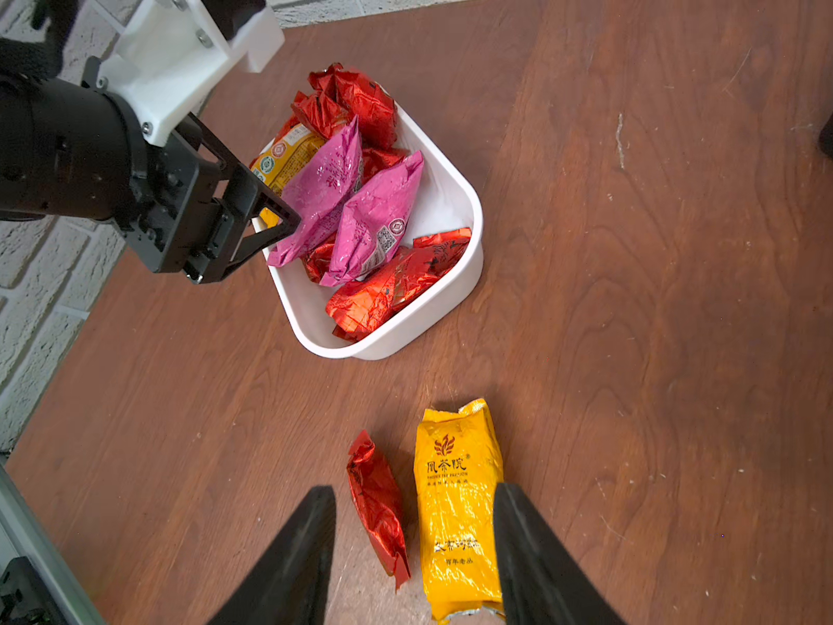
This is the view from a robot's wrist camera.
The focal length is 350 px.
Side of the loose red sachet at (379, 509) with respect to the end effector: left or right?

Left

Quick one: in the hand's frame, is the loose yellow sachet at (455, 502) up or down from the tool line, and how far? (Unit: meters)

0.103 m down

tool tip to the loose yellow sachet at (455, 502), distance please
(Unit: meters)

About 0.130 m

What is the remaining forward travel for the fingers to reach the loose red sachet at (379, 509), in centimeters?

About 7.7 cm

